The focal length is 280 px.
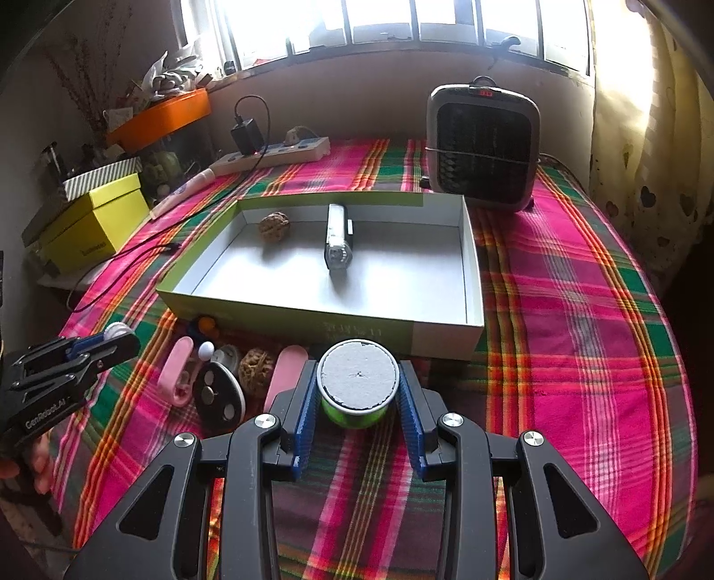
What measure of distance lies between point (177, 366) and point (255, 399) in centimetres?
5.9

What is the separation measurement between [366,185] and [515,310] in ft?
0.79

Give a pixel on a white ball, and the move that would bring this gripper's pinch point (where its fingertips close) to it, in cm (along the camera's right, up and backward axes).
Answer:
(205, 349), offset (-9.3, 0.6, -1.9)

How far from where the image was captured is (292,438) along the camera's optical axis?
7.3 cm

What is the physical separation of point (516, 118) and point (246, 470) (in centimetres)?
29.9

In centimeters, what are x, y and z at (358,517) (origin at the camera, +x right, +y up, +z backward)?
(0.2, -10.8, -10.4)

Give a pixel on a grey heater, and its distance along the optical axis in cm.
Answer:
(484,142), 20.8 cm

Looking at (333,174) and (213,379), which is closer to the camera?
(213,379)

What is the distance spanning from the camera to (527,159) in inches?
7.81

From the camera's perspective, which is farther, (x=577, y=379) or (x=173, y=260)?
(x=173, y=260)

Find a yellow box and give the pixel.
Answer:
(89,223)

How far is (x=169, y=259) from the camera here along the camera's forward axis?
0.940ft

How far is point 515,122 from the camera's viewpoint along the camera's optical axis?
0.18 meters

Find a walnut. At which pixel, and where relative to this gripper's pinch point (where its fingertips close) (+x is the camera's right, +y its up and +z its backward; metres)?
(274, 226), offset (-0.079, 0.106, -0.122)

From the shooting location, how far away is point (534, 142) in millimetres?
186

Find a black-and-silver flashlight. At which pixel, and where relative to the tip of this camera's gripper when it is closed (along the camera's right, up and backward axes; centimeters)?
(338, 241), offset (-1.3, 8.0, -7.6)

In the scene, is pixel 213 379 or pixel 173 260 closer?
pixel 213 379

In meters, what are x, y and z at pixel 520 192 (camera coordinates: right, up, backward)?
(0.167, 0.106, -0.225)

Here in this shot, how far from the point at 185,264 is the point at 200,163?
508 millimetres

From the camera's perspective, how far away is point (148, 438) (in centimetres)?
13.6

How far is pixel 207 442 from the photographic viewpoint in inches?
2.71

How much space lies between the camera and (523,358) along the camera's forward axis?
149 millimetres

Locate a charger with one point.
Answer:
[247,137]
